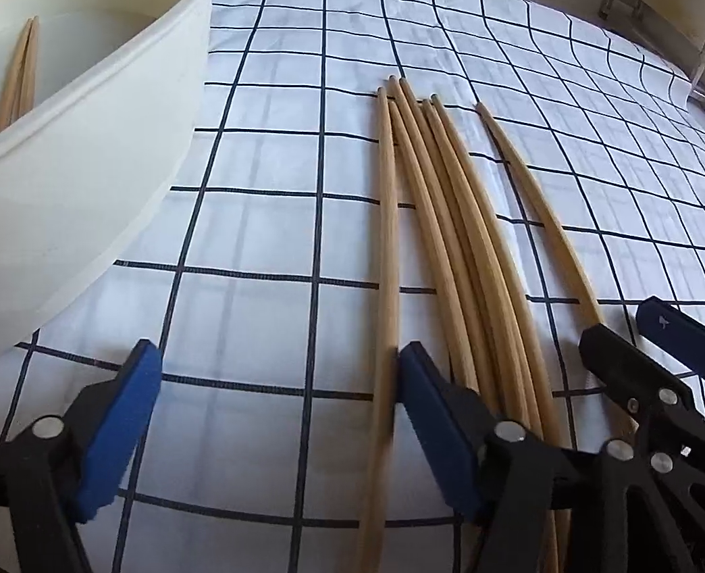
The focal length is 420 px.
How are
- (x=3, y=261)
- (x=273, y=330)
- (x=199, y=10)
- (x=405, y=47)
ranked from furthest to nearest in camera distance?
1. (x=405, y=47)
2. (x=273, y=330)
3. (x=199, y=10)
4. (x=3, y=261)

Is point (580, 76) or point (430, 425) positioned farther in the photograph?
point (580, 76)

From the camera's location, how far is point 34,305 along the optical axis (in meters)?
0.09

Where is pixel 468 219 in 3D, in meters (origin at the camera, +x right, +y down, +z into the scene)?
(0.046, -0.025, 0.156)

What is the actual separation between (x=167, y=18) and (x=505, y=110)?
0.20 meters

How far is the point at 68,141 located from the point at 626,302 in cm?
21.3

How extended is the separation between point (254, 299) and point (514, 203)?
0.409 ft

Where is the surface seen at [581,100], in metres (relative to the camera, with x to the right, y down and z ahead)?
(0.179, -0.130, 0.254)

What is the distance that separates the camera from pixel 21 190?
2.44 inches

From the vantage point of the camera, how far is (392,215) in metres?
0.16

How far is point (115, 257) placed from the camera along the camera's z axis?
12.0cm

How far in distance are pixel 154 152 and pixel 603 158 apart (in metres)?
0.25

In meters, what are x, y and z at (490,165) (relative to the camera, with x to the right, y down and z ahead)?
(0.069, -0.057, 0.189)

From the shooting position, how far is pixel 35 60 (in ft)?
0.50

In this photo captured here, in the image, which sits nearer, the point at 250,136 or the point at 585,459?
the point at 585,459

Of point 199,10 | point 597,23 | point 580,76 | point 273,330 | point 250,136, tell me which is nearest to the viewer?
point 199,10

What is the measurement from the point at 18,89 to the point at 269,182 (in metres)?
0.14

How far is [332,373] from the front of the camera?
12.4 cm

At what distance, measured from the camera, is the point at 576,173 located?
0.20 meters

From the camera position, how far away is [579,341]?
0.15 m

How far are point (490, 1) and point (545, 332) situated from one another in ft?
1.01

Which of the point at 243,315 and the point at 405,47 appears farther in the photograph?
the point at 405,47

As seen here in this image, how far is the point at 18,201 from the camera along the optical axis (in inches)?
2.47
